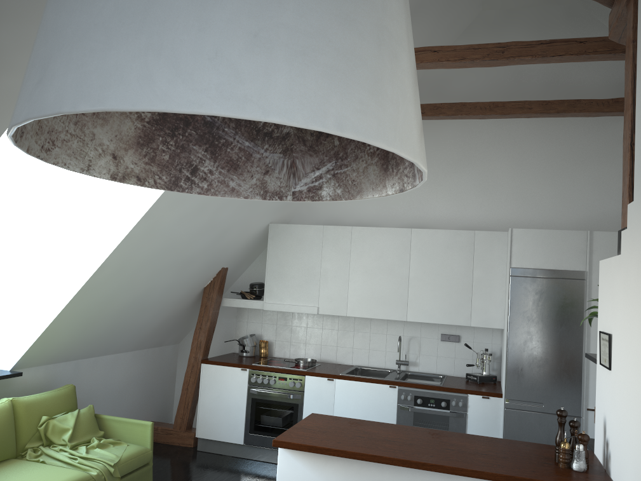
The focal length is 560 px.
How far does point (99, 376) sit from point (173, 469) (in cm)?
110

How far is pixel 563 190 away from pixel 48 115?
5.62 metres

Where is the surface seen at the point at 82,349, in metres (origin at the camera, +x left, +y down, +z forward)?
(2.07, 0.95, 4.90)

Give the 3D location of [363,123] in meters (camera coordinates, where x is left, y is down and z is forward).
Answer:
(-0.06, -0.15, 0.74)

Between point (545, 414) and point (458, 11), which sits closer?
point (545, 414)

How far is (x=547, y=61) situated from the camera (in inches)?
163

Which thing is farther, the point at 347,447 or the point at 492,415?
the point at 492,415

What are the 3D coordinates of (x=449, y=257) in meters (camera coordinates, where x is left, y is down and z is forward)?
(-1.24, 0.16, 5.40)

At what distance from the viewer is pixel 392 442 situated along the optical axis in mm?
3108

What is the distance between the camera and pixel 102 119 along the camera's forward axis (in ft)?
3.78

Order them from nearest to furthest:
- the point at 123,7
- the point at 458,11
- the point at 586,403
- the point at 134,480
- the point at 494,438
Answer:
the point at 123,7, the point at 494,438, the point at 134,480, the point at 586,403, the point at 458,11

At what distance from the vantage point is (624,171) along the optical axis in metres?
2.88

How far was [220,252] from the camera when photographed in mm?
5580

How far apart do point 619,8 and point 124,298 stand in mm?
4105

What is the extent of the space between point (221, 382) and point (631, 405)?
4032mm

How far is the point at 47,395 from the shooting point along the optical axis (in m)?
4.24

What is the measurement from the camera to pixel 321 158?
1.30 m

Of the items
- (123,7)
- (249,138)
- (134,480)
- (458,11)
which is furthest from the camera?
(458,11)

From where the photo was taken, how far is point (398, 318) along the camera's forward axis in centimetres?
548

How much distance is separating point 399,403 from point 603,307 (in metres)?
2.46

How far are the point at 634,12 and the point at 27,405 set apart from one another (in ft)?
14.8

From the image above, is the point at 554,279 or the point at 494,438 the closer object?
the point at 494,438

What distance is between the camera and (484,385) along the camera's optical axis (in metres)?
5.28
